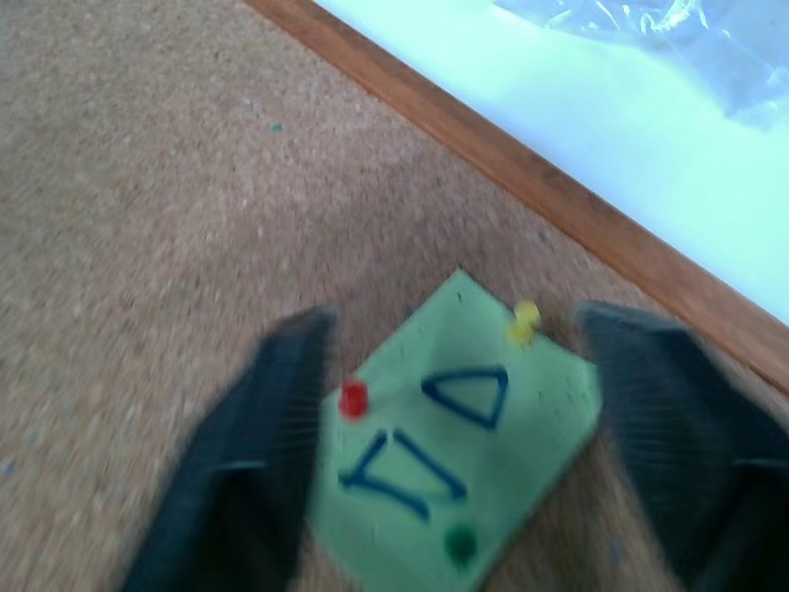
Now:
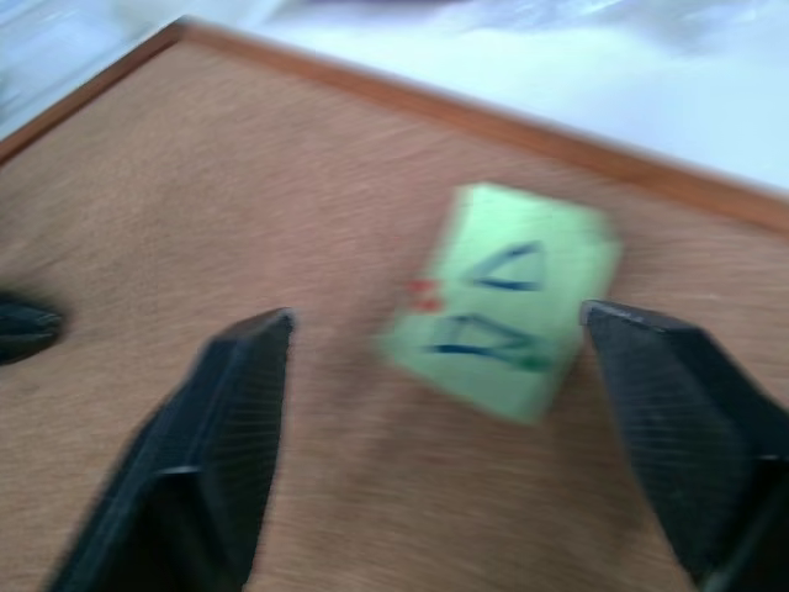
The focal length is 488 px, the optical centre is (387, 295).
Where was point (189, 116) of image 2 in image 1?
[85, 21]
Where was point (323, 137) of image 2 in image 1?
[262, 108]
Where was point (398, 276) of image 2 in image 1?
hidden
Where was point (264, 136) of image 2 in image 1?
[183, 83]
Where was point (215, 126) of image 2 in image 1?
[118, 47]
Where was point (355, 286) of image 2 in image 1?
hidden
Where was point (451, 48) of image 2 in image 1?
[454, 24]
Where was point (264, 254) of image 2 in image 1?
[140, 268]
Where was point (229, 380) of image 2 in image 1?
on the gripper
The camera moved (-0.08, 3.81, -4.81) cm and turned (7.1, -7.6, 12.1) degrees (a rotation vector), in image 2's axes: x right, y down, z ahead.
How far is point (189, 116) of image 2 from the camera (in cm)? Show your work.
Same point in image 1: (85, 21)
Lens distortion: small
Corrected for the turn = (85, 21) rotated by (-7.1, 7.6, -12.1) degrees = (142, 165)
Shift in y = 165 - 116 = 49 px
Pixels from centre = 165 - 295 = -130 px
Depth = (focal length · move down - pixels from centre · move ahead) / shift = (488 · 3.81 - (-130) · (-4.81)) / 49 = (1859.28 - 625.3) / 49 = 1233.98 / 49 = 25.2 cm
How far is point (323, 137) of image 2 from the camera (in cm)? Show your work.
Same point in image 1: (262, 108)
Lens distortion: small
Corrected for the turn = (262, 108) rotated by (-7.1, 7.6, -12.1) degrees = (304, 200)
Shift in y = 200 - 137 = 63 px
Pixels from centre = 200 - 295 = -95 px
Depth = (focal length · move down - pixels from centre · move ahead) / shift = (488 · 3.81 - (-95) · (-4.81)) / 63 = (1859.28 - 456.95) / 63 = 1402.33 / 63 = 22.3 cm
